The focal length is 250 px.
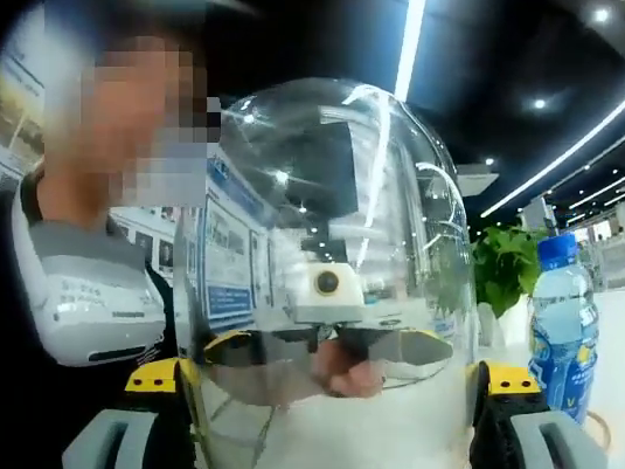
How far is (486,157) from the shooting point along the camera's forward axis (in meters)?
2.92

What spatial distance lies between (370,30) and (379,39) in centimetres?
11.1

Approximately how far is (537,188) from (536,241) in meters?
4.74

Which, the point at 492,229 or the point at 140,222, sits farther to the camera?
the point at 140,222

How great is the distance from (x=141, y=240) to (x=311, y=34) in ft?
6.66

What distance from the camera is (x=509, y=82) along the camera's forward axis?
1.63 metres

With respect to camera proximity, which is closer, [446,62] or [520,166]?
[446,62]

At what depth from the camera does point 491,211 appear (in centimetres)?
429.4

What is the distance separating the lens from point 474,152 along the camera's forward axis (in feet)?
9.50

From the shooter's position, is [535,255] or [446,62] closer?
[535,255]

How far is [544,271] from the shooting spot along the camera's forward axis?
13.1cm

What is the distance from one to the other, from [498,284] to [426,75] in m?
2.34

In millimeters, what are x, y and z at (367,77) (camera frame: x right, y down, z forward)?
(499, -1529, 2017)

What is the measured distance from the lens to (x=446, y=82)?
1.92 meters

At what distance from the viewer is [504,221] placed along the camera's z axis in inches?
168.72

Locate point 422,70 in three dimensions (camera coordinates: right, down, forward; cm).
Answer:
(102.3, -161.2, 184.8)

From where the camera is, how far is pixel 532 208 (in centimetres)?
308.9

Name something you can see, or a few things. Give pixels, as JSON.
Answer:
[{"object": "Mizone bottle", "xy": [562, 318]}, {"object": "clear dome cover", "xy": [334, 260]}]
